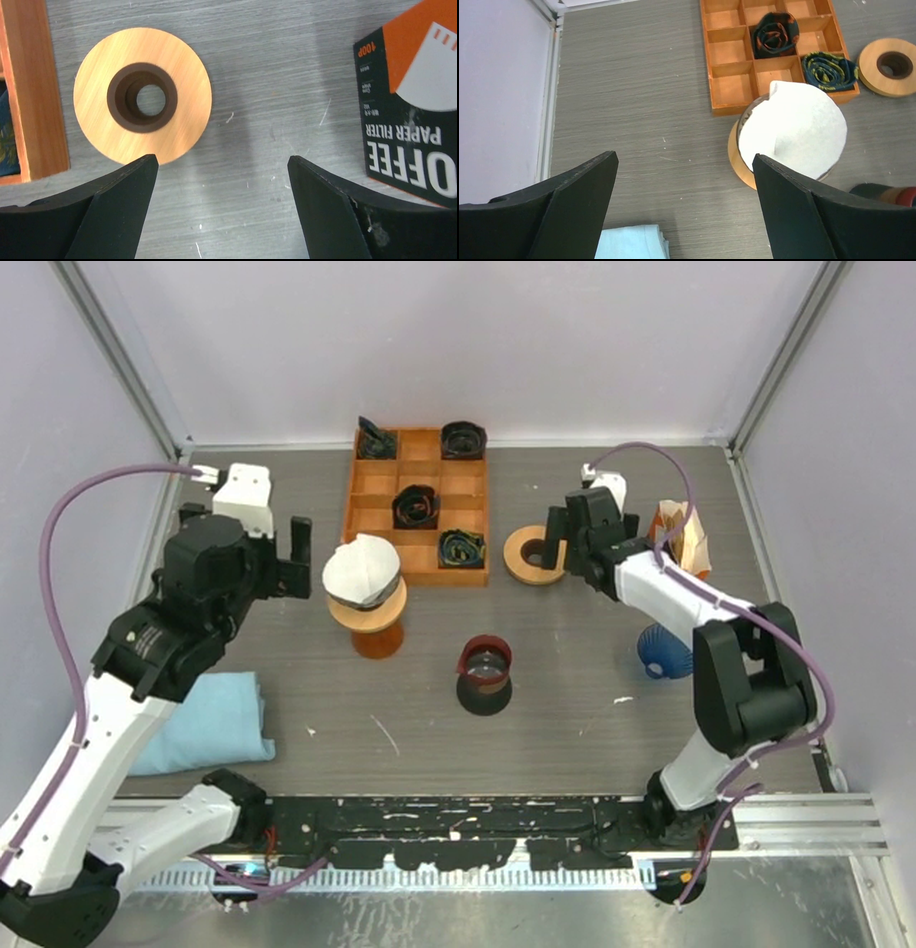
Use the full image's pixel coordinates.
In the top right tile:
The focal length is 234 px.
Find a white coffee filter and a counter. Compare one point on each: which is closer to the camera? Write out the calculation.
White coffee filter: pixel (793, 135), depth ≈ 24.5 cm
Counter: pixel (637, 97), depth ≈ 50.4 cm
Compare the depths: 24.5 < 50.4
Closer to the camera: white coffee filter
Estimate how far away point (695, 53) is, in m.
0.518
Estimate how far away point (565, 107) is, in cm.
51.9
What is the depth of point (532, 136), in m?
0.527
